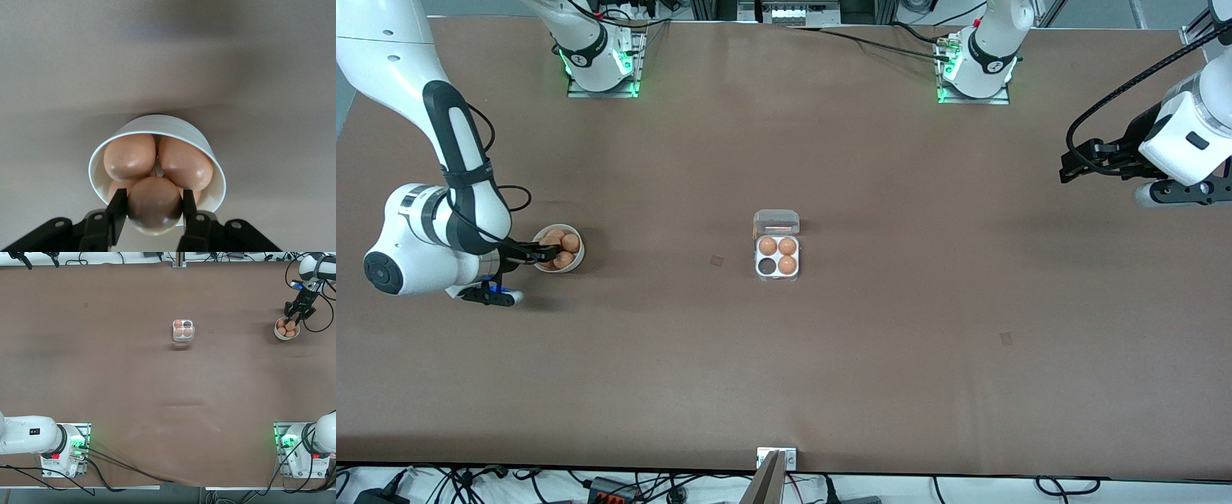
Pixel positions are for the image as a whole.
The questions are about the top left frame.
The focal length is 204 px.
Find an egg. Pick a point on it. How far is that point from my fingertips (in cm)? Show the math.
Where the fingertips would meet: pixel (156, 200), depth ≈ 16.4 cm
Egg: pixel (155, 204), depth ≈ 13.5 cm
Forward = object depth − fingertip depth = 13.5 − 16.4 = -2.9 cm
Right of the fingertips ≈ 0.1 cm
Down from the fingertips ≈ -0.8 cm
Total distance = √(forward² + right² + down²) = √((-2.9)² + 0.1² + (-0.8)²) = 3.0 cm
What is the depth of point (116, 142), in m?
0.158
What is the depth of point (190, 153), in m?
0.154
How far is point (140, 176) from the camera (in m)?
0.163
